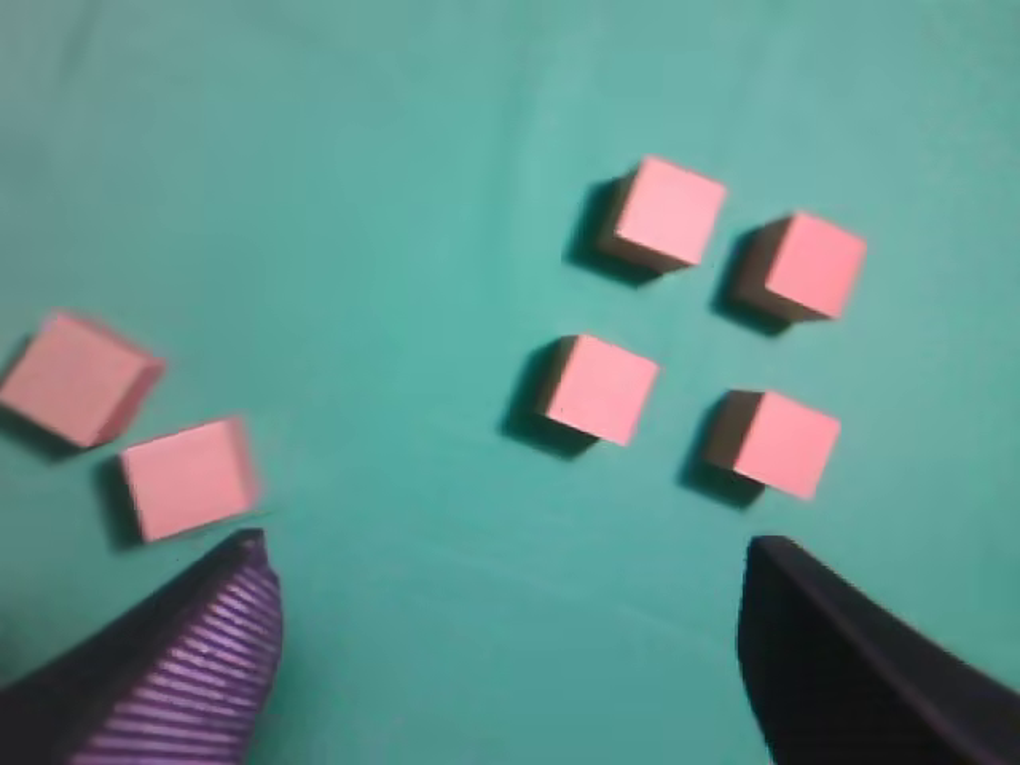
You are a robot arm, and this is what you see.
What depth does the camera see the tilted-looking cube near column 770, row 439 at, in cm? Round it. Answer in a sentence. In camera coordinates, the tilted-looking cube near column 770, row 439 has a depth of 27 cm.
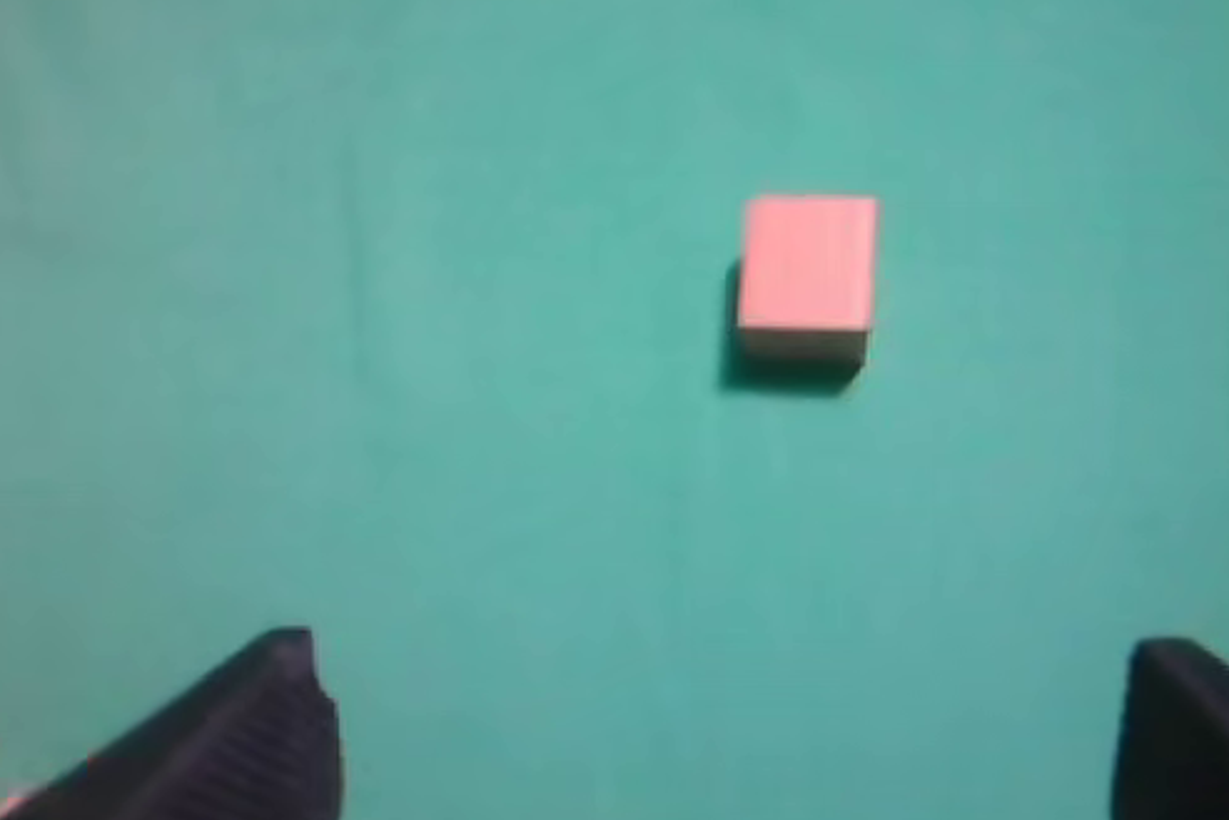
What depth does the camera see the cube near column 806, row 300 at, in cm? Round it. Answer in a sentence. In camera coordinates, the cube near column 806, row 300 has a depth of 28 cm.
